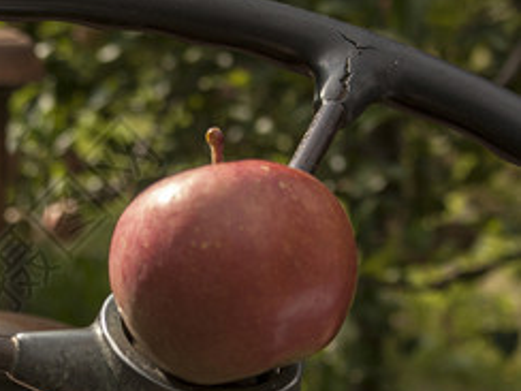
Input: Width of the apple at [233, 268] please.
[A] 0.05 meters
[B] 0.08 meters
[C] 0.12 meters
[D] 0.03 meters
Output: B
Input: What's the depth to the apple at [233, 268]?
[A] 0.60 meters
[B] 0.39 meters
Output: A
